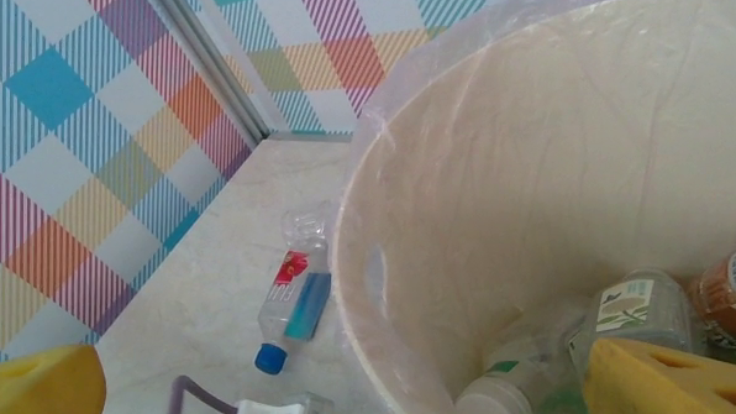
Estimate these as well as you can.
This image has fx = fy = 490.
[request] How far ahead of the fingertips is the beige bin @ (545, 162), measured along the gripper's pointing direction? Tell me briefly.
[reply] Approximately 0.237 m.
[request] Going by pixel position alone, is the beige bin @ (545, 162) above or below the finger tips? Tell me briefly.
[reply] The beige bin @ (545, 162) appears above the finger tips in the photo.
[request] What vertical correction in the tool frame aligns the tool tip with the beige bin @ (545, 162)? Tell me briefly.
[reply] You'd move 0.060 m down.
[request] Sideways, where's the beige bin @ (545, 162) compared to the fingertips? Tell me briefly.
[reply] About 0.141 m to the right, I think.
